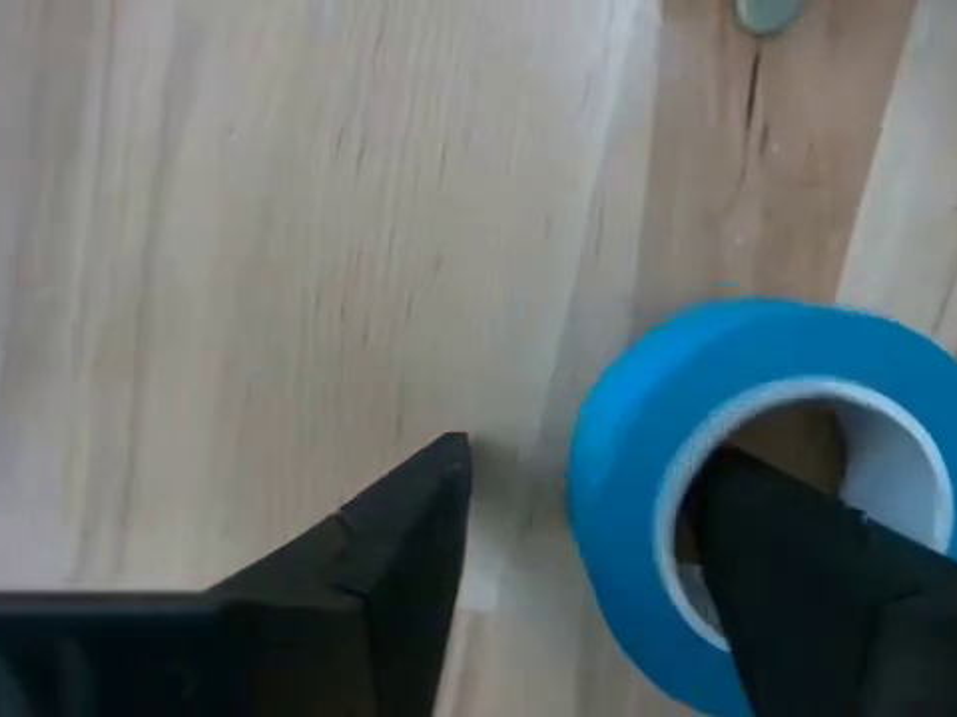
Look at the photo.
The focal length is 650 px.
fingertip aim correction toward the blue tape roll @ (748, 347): right 2 cm, up 3 cm
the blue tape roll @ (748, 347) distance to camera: 8 cm
